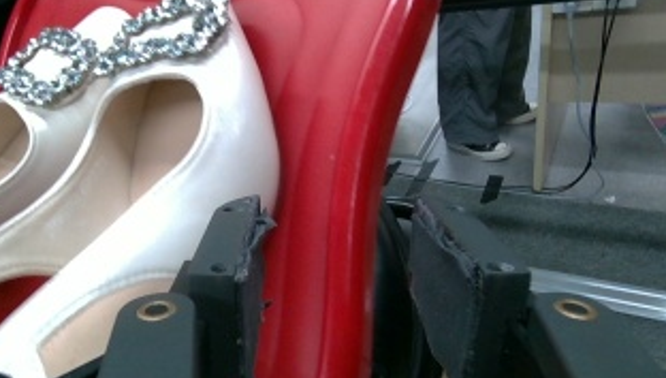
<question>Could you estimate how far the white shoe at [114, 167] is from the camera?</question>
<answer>The white shoe at [114, 167] sits about 18.7 cm away.</answer>
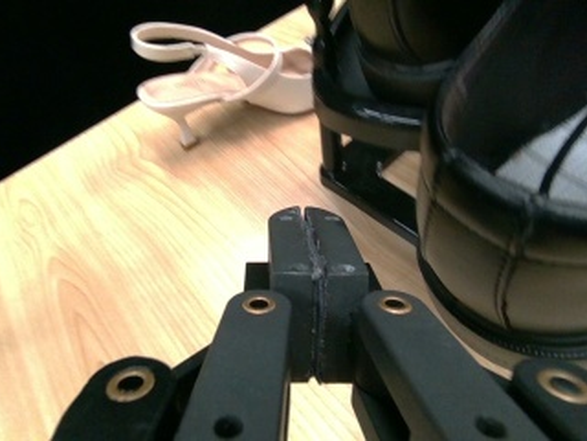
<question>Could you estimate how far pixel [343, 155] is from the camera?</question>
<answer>Pixel [343, 155] sits about 33.6 cm away.</answer>
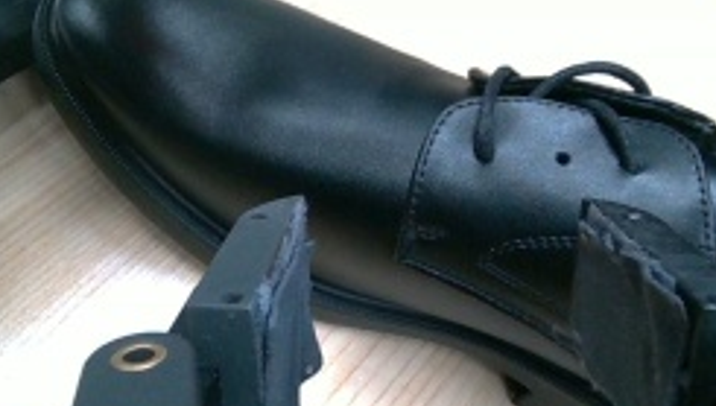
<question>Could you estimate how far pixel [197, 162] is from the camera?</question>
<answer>Pixel [197, 162] sits about 19.0 cm away.</answer>
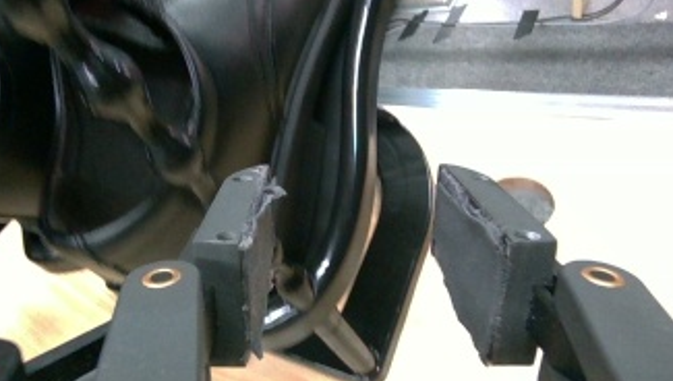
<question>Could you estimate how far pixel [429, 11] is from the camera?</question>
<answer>Pixel [429, 11] sits about 167.4 cm away.</answer>
